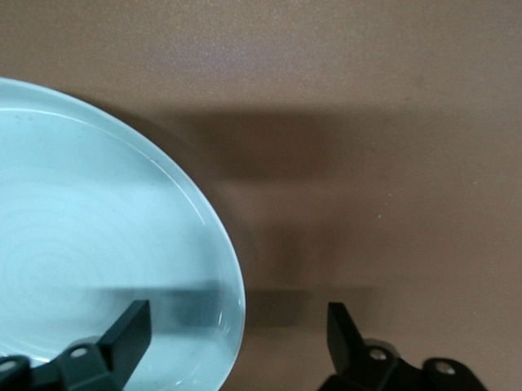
- viewer distance to the pale blue plate at (108, 227): 14 cm
- left/right shift for the pale blue plate at (108, 227): 6 cm left
- TCP vertical move in camera frame for the pale blue plate at (108, 227): up
